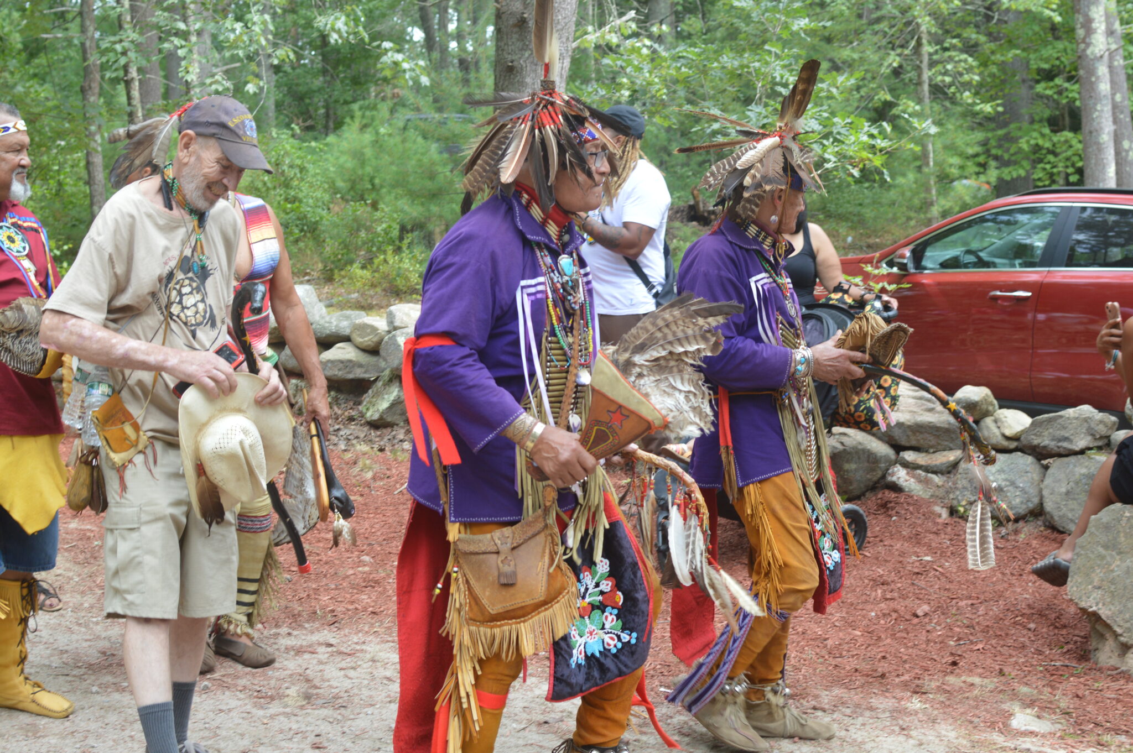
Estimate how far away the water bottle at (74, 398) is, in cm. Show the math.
Edge pixels: (77, 358), (71, 427)
Actual size ≈ 22.9 cm
Size in pixels = √((77 - 71)² + (427 - 358)²) = 69 px
Focal length ≈ 980 px
Depth = focal length · actual size / size in pixels = 980 · 22.9 / 69 = 325.2 cm
